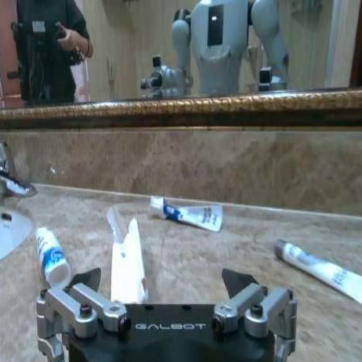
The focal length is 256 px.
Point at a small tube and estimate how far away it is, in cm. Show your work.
Location: (52, 257)
Edge pixels: (39, 260), (64, 254)
Span in the image = √((64 − 39)² + (260 − 254)²) = 26 px
Actual span ≈ 3.8 cm
Distance = focal length × actual span ÷ span in the image = 256 × 3.8 ÷ 26 = 37.4 cm
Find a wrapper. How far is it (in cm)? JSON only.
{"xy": [127, 262], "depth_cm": 36.7}
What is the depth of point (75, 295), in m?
0.146
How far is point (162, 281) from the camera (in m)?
0.371
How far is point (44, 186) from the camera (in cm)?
73.4
